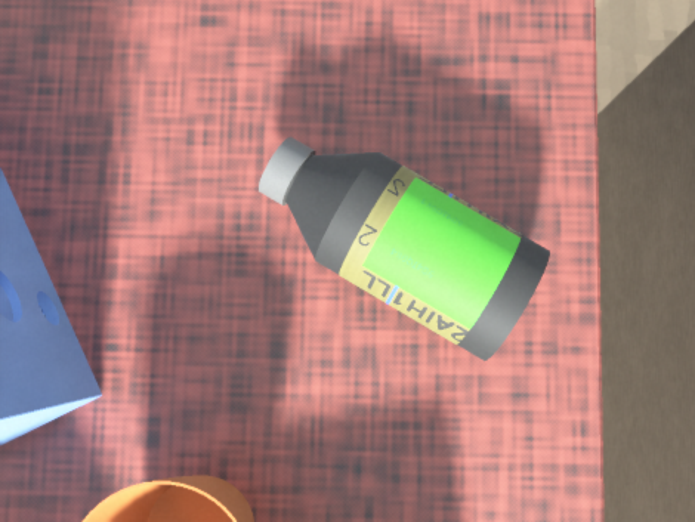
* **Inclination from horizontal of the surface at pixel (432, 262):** 11 deg
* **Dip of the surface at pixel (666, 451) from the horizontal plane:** 90 deg
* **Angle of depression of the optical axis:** 85 deg
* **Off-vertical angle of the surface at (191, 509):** 90 deg
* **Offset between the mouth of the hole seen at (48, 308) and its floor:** 0.6 centimeters
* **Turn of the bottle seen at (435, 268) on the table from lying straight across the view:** 31 deg
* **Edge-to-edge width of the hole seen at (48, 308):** 1.8 centimeters
